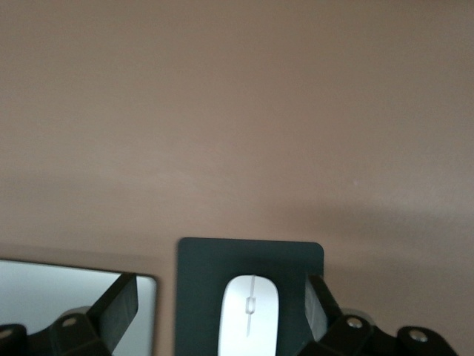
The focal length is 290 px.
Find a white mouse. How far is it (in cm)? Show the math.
Position in the image: (249, 311)
Opposite edges: (221, 314), (277, 317)
Size in the image = sqrt((277 - 221)^2 + (317 - 314)^2) = 56 px
Physical size: about 5.9 cm
Depth = focal length * physical size / size in the image = 290 * 5.9 / 56 = 30.6 cm
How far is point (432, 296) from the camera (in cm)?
29.5
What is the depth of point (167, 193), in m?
0.331
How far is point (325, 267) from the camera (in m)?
0.308
